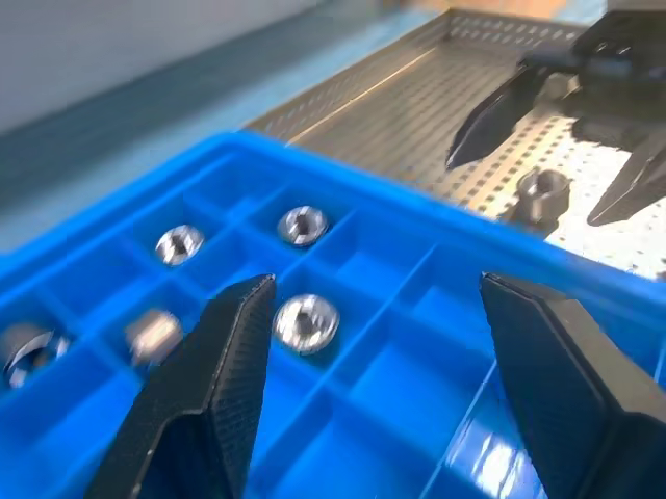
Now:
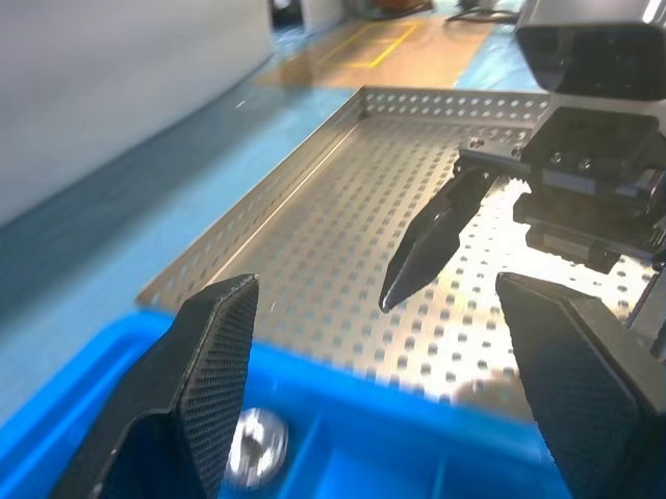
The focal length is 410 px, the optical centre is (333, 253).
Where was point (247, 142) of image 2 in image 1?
[335, 47]
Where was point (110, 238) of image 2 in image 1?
[211, 103]
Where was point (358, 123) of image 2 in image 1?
[440, 43]
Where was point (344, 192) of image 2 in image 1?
[412, 96]
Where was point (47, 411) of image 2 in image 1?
[173, 173]
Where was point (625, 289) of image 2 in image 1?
hidden
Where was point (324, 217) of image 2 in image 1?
[389, 111]
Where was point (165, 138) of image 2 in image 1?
[264, 35]
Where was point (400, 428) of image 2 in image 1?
[408, 216]
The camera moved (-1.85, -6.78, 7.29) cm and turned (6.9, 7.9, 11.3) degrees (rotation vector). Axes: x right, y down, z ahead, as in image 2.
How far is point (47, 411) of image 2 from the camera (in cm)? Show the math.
Same point in image 1: (173, 173)
Lens distortion: small
With the camera's turn undone = (173, 173) rotated by (-6.9, -7.9, -11.3) degrees = (98, 260)
Parallax in y = 260 - 411 = -151 px
Pixels from centre = 260 - 253 = 7 px
Depth = (focal length * move down - pixels from centre * move ahead) / parallax = (410 * (-6.78) - 7 * 7.29) / (-151) = (-2779.8 - 51.03) / (-151) = -2830.83 / (-151) = 18.7 cm
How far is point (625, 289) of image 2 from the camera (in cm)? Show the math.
Same point in image 1: hidden, so can't triangulate
Estimated depth ~ 26.0 cm
